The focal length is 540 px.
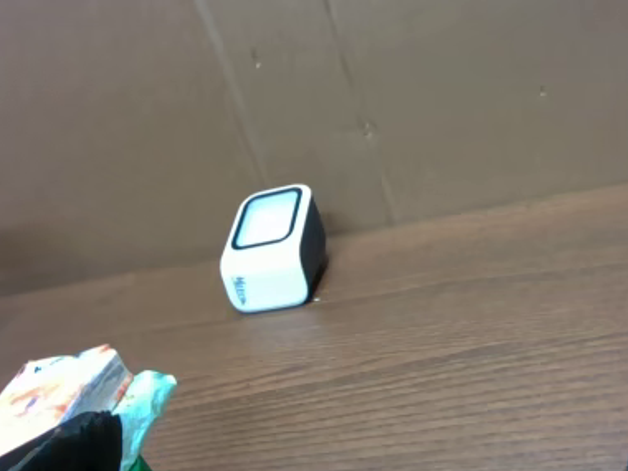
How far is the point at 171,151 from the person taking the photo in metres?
0.708

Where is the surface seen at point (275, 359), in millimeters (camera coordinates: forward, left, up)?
(475, 32, -109)

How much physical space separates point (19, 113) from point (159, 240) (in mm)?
244

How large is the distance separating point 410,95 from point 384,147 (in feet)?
0.223

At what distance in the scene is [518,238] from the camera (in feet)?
1.706

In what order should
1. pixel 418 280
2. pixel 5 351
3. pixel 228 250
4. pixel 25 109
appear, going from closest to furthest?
pixel 418 280 → pixel 228 250 → pixel 5 351 → pixel 25 109

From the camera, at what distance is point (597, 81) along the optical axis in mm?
511

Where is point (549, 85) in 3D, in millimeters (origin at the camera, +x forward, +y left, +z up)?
(527, -242, 155)

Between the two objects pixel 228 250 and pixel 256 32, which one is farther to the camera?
pixel 256 32

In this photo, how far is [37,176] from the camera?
31.45 inches

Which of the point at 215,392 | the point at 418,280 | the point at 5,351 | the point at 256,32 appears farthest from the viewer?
the point at 5,351

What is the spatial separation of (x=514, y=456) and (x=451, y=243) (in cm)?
29.0

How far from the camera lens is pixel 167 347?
564 mm

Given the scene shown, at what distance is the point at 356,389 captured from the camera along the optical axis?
400mm

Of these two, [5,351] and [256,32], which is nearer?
[256,32]

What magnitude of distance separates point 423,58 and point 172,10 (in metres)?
0.287

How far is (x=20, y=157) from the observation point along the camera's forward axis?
0.793m

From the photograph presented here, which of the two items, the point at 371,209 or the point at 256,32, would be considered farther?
the point at 371,209

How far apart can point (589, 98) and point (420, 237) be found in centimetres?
22.8

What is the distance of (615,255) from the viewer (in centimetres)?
43.5

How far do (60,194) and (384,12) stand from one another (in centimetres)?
52.5

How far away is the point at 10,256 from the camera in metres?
0.892

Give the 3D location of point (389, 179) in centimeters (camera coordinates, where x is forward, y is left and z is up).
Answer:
(62.8, -9.0, 6.6)
